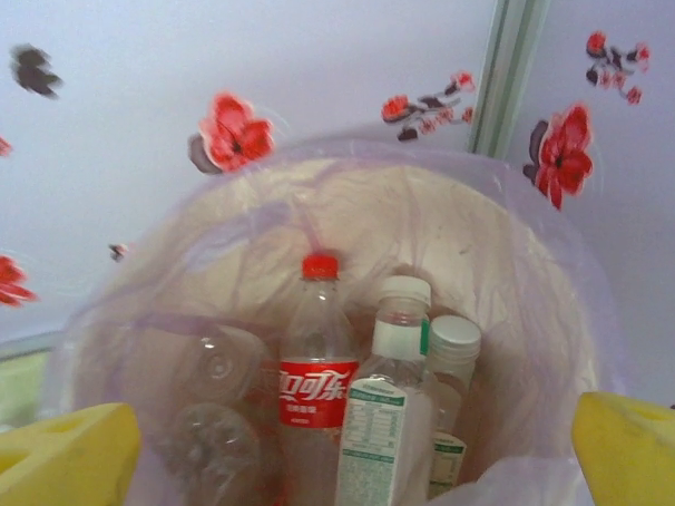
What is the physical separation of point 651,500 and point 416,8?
16.17 inches

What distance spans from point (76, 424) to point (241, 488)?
19.4 centimetres

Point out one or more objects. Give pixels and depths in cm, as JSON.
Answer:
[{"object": "red-capped bottle", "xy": [316, 372], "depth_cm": 31.6}]

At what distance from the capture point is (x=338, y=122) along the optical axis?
45.8 cm

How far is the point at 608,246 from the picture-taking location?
37.0cm

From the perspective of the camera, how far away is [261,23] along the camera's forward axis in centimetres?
36.8

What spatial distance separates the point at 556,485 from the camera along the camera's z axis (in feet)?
0.552

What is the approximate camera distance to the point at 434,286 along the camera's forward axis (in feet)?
1.235

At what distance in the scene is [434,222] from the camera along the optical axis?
330 millimetres

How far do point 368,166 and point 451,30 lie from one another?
0.669 ft

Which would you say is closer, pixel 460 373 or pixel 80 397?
pixel 80 397

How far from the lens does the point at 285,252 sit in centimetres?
36.6

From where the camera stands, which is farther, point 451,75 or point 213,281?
point 451,75

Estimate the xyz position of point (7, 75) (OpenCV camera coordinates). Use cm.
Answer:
(-26.9, -14.5, 35.4)

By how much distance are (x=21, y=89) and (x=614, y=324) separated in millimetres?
461

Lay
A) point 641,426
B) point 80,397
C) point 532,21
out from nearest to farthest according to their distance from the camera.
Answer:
point 641,426, point 80,397, point 532,21

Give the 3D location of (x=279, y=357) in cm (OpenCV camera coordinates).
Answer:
(-4.6, 8.2, 34.2)

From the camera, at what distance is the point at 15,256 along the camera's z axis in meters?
0.492
